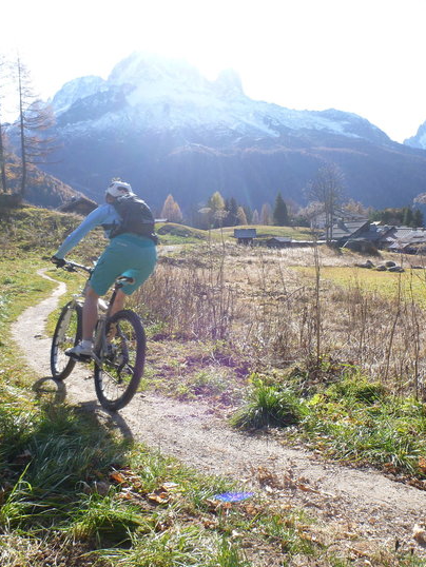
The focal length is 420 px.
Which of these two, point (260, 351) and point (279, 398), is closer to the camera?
point (279, 398)

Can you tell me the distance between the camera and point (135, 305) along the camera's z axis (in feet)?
36.0

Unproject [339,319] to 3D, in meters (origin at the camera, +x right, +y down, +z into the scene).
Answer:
(3.42, 0.99, 11.26)

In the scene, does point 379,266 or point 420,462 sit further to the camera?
point 379,266

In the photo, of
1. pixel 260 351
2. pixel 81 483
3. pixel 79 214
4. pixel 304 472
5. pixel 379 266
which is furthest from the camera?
pixel 79 214

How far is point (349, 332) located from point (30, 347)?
5.71 m

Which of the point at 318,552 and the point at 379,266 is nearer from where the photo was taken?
the point at 318,552

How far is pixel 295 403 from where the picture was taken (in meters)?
4.93

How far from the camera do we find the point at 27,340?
26.6ft

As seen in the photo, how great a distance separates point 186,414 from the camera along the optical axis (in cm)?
505

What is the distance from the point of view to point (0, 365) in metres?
5.95

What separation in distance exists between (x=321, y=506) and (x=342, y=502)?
202mm

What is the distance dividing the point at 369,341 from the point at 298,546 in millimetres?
4893

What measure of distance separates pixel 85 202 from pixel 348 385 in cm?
5490

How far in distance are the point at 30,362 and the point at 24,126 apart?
48260 millimetres

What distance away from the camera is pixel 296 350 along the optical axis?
7.18 metres

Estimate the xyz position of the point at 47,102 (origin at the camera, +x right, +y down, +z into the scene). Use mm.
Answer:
(-19412, -21272, 49229)

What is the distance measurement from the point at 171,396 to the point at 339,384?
2290 mm

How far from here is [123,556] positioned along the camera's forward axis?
2.28 m

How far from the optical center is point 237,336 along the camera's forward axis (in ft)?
28.0

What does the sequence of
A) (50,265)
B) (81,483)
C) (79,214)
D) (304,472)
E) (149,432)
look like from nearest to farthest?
(81,483)
(304,472)
(149,432)
(50,265)
(79,214)

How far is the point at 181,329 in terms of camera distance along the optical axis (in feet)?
30.7

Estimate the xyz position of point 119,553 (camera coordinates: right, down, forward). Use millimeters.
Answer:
(-510, 1479, 2277)
